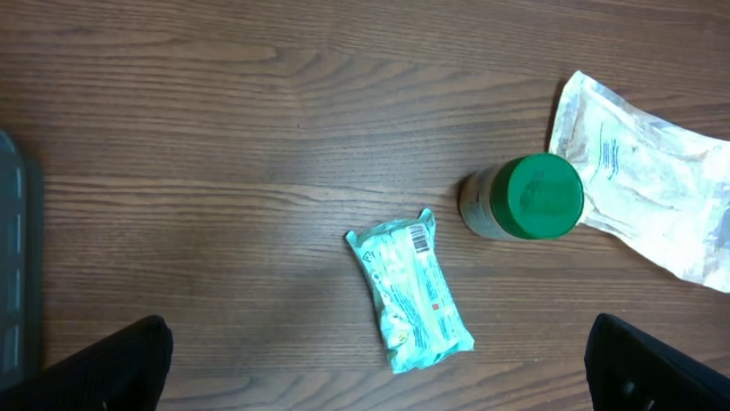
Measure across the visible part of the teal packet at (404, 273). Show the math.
True span ≈ 12.4 cm
Opposite edges: (388, 223), (433, 363)
Span in the image = √((433 - 388)² + (363 - 223)²) = 147 px
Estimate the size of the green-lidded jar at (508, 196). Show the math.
True span ≈ 9.7 cm
Opposite edges: (460, 196), (583, 196)
Span in the image = 583 - 460 = 123 px
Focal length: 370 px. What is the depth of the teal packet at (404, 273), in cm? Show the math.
Depth = focal length × true span / span in the image = 370 × 12.4 / 147 = 31.2 cm
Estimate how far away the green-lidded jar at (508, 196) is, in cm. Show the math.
Depth = focal length × true span / span in the image = 370 × 9.7 / 123 = 29.2 cm
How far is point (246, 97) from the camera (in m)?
0.322
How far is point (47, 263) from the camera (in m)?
0.285
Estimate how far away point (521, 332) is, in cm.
35.6
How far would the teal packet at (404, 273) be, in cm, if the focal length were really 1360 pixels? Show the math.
Depth = focal length × true span / span in the image = 1360 × 12.4 / 147 = 114.7 cm
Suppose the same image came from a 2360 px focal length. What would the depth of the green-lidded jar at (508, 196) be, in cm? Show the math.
Depth = focal length × true span / span in the image = 2360 × 9.7 / 123 = 186.1 cm
